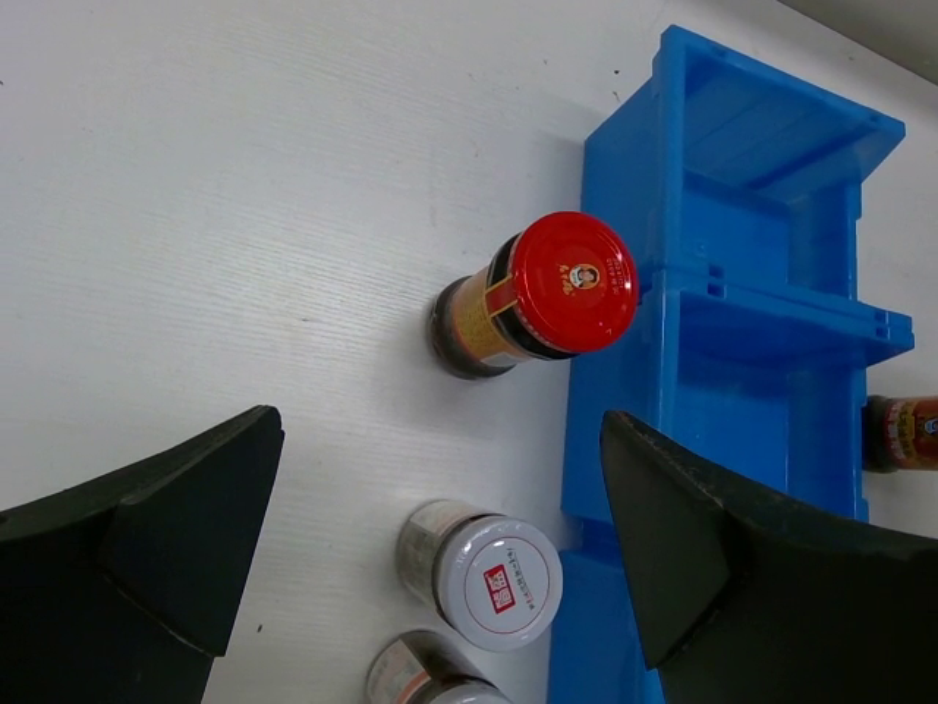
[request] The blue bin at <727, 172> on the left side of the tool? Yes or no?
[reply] no
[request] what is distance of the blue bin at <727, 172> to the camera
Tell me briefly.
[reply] 18.3 inches from the camera.
